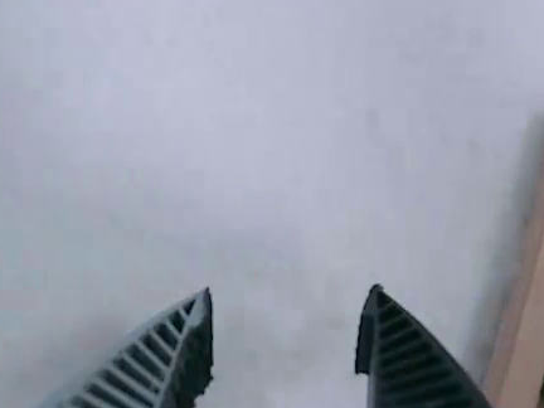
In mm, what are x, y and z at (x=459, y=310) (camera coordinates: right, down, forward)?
(48, 27, 151)

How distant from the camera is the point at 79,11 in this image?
140 mm

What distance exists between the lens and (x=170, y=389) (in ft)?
0.324

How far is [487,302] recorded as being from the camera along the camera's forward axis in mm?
152

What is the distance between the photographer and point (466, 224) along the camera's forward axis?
15.2cm

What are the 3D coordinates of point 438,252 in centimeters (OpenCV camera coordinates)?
(4.3, 1.2, 15.1)

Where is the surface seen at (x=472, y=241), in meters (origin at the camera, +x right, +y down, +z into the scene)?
(0.051, 0.010, 0.152)

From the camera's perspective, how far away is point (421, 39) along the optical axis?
0.494ft

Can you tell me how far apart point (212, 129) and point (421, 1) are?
0.206ft

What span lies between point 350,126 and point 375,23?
2.7 cm

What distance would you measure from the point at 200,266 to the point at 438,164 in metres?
0.067

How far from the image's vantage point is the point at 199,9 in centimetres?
14.4

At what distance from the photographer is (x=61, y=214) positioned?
14.0cm

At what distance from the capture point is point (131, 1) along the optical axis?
0.465 ft

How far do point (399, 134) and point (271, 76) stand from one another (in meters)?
0.037

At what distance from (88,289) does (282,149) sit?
61 millimetres

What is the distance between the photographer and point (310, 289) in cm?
14.8

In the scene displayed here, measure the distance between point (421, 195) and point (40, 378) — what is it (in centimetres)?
10.6
